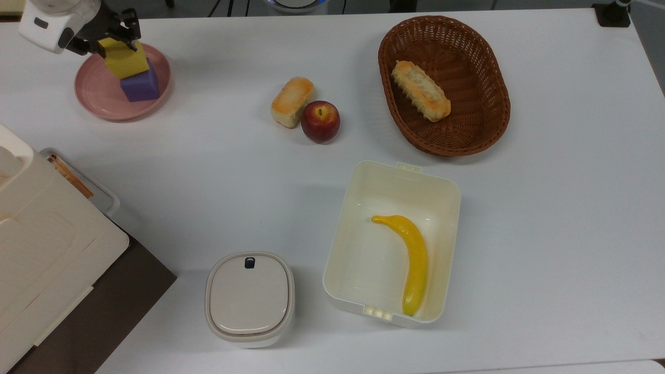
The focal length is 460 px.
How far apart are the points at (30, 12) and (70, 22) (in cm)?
5.6
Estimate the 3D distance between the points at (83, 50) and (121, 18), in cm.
10.3
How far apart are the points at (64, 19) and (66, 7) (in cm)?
2.2
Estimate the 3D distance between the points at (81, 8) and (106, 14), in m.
0.075
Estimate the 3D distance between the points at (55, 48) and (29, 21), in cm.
5.1
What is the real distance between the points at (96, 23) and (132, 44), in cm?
14.2
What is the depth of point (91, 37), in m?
0.751
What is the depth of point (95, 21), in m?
0.724
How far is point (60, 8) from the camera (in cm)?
65.1
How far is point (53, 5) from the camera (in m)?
0.644
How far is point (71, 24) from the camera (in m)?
0.679
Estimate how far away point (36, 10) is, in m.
0.667
